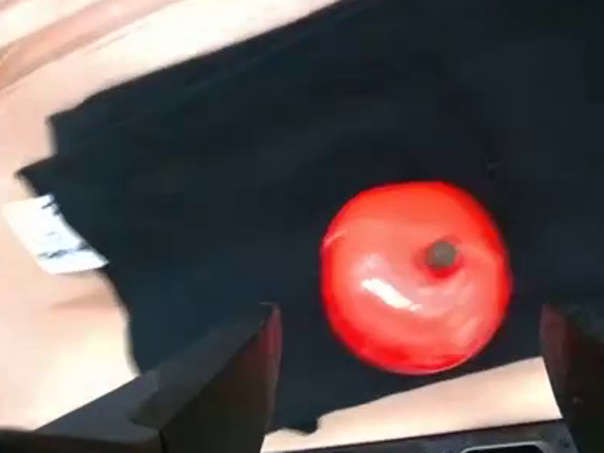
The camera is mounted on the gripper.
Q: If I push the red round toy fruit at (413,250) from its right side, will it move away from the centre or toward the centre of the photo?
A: toward the centre
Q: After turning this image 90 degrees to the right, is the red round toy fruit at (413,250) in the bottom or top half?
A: bottom
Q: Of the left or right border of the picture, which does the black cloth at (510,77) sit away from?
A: left
